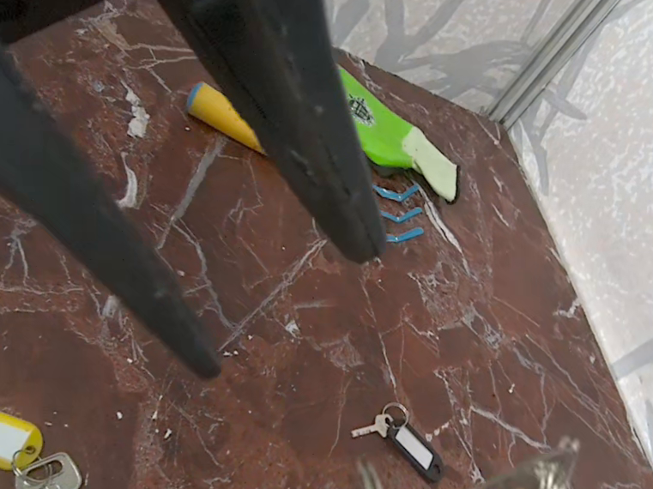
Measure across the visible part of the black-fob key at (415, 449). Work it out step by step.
True size ≈ 5.1 cm
Opposite edges: (388, 422), (441, 475)
Size in pixels = √((441 - 388)² + (475 - 422)²) = 75 px
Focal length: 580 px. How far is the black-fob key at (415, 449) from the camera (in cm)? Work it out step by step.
Depth = focal length × true size / size in pixels = 580 × 5.1 / 75 = 39.4 cm
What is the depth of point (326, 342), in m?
0.408
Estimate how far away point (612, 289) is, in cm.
66.8
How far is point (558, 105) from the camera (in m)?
0.790
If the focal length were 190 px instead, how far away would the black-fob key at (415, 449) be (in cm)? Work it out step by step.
Depth = focal length × true size / size in pixels = 190 × 5.1 / 75 = 12.9 cm
